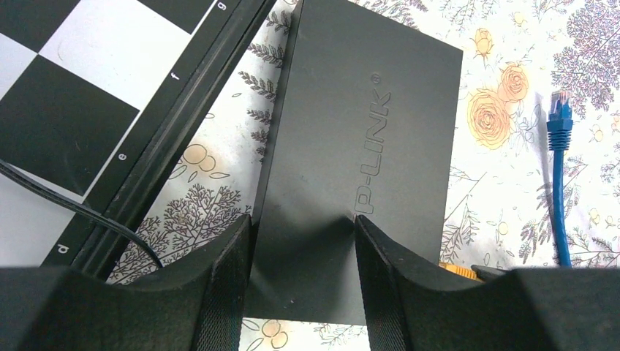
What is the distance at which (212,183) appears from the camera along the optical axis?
0.156 metres

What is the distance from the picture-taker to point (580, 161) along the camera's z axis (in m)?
0.249

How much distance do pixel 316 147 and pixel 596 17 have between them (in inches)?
11.79

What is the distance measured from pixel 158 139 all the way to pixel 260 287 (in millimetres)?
73

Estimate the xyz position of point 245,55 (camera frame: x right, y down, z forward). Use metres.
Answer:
(-0.035, -0.065, 0.165)

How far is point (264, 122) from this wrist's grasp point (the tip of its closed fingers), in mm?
56

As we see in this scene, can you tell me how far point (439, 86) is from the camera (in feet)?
0.563

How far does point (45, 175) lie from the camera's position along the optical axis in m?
0.102

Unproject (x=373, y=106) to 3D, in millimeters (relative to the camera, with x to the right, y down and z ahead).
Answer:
(31, -36, 157)

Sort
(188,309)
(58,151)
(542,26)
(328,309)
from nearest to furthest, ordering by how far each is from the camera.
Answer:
(188,309) → (58,151) → (328,309) → (542,26)

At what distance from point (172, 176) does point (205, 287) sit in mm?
92

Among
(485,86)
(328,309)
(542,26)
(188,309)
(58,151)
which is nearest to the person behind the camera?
(188,309)

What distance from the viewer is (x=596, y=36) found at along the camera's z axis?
26.8 centimetres

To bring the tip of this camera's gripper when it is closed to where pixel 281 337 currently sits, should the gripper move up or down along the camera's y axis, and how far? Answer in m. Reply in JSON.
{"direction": "down", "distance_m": 0.063}

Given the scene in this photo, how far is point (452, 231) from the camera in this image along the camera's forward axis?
0.664 feet

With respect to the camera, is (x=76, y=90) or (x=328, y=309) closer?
(x=76, y=90)

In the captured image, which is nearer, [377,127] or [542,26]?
[377,127]

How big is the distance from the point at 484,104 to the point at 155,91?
8.21 inches

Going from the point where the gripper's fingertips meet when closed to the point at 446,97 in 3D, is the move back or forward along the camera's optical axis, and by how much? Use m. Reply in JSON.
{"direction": "forward", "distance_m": 0.023}

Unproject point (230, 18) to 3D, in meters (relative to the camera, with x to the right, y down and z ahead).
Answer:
(-0.033, -0.065, 0.127)

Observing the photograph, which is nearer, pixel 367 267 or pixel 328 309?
pixel 367 267

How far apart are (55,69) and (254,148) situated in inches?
3.33

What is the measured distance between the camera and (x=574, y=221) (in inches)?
9.53

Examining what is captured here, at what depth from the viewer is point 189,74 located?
120 millimetres

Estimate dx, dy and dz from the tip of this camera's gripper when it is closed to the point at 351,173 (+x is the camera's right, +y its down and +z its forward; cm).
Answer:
(2.1, -2.1, 0.2)

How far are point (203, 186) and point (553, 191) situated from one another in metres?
0.246

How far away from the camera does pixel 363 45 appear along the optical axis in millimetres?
158
